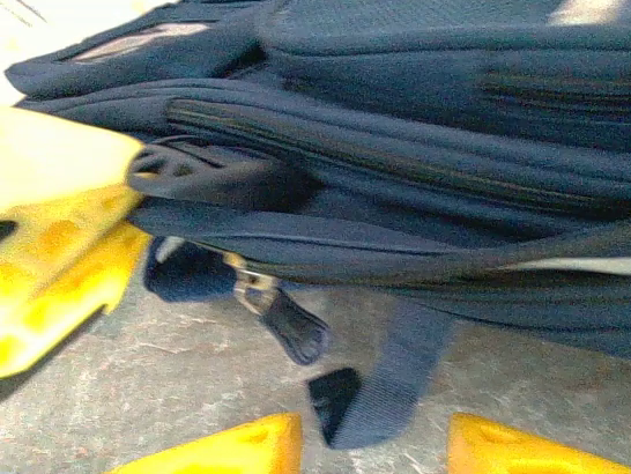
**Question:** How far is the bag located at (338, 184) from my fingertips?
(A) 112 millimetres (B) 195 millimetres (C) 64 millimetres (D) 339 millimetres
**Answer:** C

